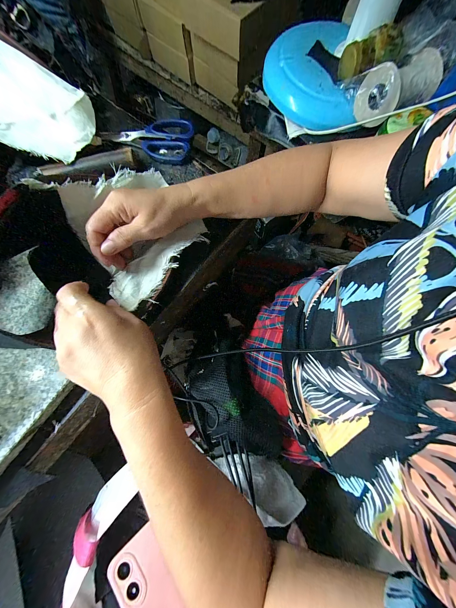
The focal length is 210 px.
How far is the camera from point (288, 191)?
0.272 metres

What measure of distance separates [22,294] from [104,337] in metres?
0.186

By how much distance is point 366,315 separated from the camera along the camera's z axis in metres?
0.214

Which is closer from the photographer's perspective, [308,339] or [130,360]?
[130,360]

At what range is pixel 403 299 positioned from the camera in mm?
192

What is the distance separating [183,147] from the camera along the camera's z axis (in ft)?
1.076

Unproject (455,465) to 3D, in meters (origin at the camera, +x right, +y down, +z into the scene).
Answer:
(0.140, 0.100, 0.127)

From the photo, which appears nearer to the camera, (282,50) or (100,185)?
(100,185)

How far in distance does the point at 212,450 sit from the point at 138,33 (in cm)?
131.6

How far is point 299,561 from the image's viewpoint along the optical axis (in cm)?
17.1

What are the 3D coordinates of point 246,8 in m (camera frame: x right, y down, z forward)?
(0.045, -0.720, 0.503)

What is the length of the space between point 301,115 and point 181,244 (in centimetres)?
45.4

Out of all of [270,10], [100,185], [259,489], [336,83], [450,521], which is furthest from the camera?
[270,10]

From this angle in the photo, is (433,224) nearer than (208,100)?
Yes

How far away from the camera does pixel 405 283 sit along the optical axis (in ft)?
0.622

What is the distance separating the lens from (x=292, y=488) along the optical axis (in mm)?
320

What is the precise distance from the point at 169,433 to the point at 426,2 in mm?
830

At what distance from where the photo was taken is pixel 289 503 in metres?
0.302

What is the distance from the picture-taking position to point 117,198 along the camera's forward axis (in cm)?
21.2

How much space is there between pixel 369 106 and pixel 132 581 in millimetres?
828

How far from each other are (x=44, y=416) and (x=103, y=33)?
1415 millimetres

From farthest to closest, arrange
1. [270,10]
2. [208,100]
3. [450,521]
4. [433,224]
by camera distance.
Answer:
1. [208,100]
2. [270,10]
3. [433,224]
4. [450,521]

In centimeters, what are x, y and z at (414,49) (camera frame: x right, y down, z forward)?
(34.9, -47.4, 38.5)
